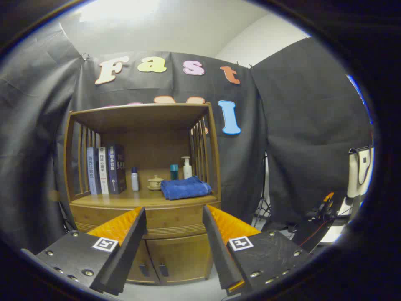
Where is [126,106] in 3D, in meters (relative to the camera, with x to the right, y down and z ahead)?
(-0.263, -0.189, 0.424)

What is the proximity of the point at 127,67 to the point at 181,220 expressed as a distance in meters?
1.251

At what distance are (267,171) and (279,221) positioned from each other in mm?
571

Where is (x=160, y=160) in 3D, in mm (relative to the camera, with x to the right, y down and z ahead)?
(-227, 67, 759)

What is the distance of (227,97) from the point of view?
105.5 cm

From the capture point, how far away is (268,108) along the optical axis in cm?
110.3

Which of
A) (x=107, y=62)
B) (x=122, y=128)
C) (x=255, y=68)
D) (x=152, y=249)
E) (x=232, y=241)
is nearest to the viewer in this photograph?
(x=232, y=241)

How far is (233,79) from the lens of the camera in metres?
1.132

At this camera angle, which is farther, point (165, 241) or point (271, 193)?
point (271, 193)

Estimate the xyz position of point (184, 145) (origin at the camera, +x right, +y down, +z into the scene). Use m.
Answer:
(-0.093, -0.033, 0.816)

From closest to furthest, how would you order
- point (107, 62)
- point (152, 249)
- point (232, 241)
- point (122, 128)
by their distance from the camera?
point (232, 241) < point (152, 249) < point (122, 128) < point (107, 62)

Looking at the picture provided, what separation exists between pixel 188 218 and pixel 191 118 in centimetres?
49.7

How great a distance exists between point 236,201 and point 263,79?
4.384 feet

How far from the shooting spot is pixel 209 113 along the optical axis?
518mm

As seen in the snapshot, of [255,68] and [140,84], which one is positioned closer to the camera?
[140,84]

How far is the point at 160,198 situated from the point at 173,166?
25.4 centimetres

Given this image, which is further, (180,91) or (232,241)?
(180,91)

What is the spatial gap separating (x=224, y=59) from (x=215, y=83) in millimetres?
1065

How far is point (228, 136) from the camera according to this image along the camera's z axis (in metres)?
1.005

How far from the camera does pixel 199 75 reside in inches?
39.74

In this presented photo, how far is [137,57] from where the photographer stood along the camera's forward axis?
85.3cm

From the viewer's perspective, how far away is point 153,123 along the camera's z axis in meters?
0.646

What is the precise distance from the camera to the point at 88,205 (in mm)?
302
